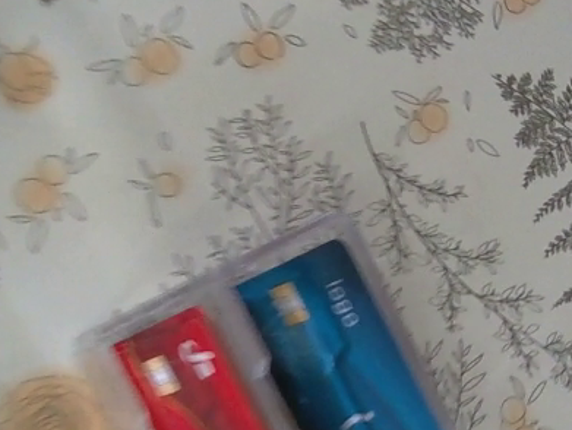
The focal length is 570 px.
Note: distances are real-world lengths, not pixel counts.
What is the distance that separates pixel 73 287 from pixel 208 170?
2.29 inches

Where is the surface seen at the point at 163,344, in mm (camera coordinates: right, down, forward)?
(-33, 35, 149)

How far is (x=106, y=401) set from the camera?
17.7 cm

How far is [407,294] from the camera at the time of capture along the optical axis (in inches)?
7.69

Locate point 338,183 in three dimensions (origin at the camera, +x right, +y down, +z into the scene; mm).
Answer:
(18, -10, 197)

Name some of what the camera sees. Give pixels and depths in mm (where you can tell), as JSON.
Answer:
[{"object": "cards", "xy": [345, 356], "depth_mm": 140}, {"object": "clear tray", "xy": [326, 227]}]

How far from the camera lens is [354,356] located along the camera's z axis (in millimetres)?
138

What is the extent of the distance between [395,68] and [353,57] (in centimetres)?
1.5

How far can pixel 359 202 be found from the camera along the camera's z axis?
0.197m

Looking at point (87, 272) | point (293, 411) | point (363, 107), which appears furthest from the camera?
point (363, 107)

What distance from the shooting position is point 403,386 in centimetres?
13.1

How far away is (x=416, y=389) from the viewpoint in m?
0.130

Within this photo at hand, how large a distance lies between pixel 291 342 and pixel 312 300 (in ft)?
0.054

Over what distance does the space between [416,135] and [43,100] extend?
0.412 feet

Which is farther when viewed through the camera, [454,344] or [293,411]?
[454,344]

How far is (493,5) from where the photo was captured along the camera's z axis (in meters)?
0.213

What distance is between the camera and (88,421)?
17.5 centimetres

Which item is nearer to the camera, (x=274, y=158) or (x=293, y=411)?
(x=293, y=411)
